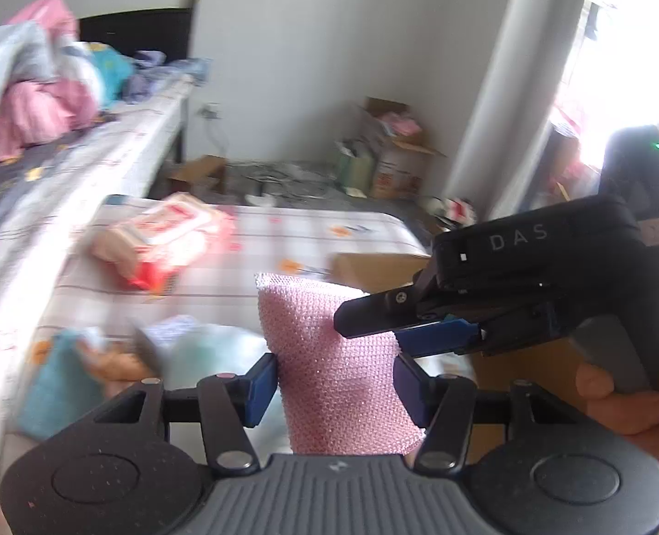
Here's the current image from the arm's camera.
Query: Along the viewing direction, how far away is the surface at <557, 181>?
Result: 1.811m.
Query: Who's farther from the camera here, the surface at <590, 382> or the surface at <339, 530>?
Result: The surface at <590, 382>.
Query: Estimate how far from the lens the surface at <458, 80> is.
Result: 1.473m.
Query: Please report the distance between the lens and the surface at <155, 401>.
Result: 0.078m.
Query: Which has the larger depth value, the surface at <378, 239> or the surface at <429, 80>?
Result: The surface at <429, 80>.
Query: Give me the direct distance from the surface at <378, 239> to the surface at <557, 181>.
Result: 1.883m.
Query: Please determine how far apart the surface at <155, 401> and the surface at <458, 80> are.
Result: 1.846m.
